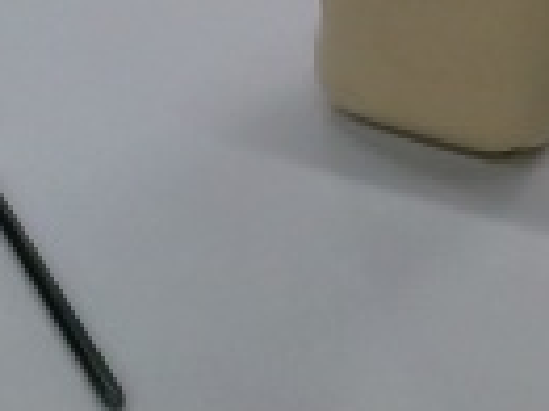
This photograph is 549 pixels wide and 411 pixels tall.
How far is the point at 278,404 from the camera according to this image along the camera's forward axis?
0.744 feet

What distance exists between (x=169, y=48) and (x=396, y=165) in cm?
11.3

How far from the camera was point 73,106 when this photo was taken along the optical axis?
1.082 ft

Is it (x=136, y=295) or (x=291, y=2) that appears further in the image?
(x=291, y=2)

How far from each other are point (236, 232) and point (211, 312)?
3.4 cm

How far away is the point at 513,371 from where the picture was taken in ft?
0.784

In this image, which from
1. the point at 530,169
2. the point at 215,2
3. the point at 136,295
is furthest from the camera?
the point at 215,2

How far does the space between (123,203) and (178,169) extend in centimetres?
2.4

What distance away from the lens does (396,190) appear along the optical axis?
296mm

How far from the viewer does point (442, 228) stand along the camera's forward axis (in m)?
0.281

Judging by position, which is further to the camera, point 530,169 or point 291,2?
point 291,2

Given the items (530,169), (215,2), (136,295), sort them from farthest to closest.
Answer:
(215,2)
(530,169)
(136,295)

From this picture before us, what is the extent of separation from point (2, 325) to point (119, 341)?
0.033 metres

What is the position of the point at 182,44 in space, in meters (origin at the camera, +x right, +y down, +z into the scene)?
(-0.038, -0.067, 0.370)

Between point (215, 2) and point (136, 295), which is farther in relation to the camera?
point (215, 2)

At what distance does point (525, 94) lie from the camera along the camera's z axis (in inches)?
11.30

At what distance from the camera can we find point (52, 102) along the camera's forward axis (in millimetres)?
331

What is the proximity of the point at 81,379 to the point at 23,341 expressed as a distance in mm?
21

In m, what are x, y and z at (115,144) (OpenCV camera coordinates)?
(-0.056, -0.021, 0.311)

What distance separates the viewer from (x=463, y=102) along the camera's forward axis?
29.2 cm

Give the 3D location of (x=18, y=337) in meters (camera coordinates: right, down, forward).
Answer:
(-0.068, 0.035, 0.240)

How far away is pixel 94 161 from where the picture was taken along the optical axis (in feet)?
0.995
